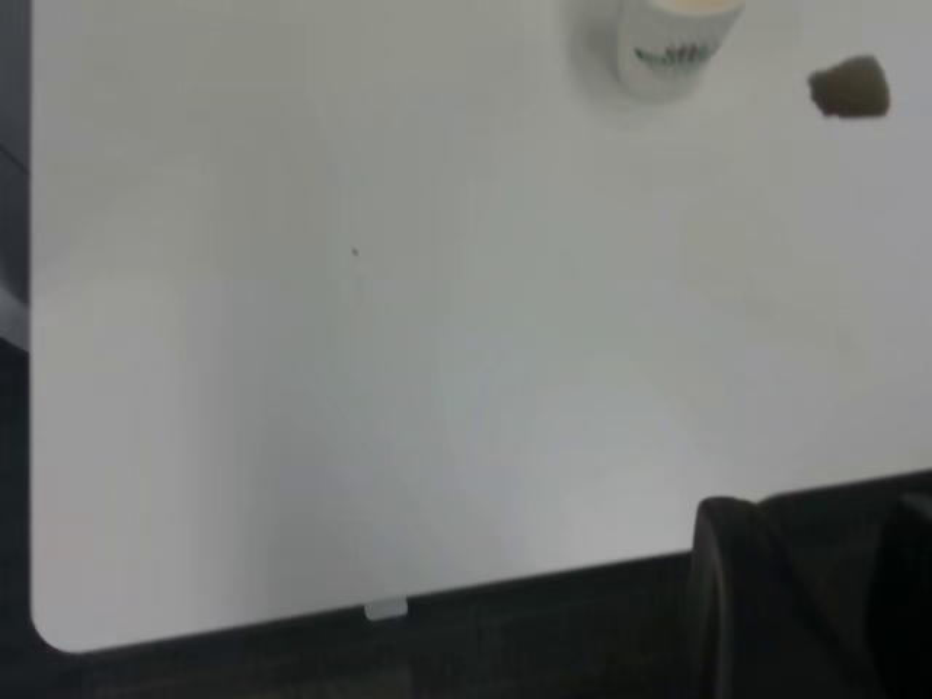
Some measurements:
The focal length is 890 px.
[request] To move the stain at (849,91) to the centre of the picture, should it be slid right or left?
[reply] left
[request] Slicing the image top to bottom at a point between the white paper cup and the stain, would the stain be in the left or right half?
[reply] right
[request] Where would the white paper cup land, bottom or top, once the image is given a quarter-turn clockwise?
[reply] bottom
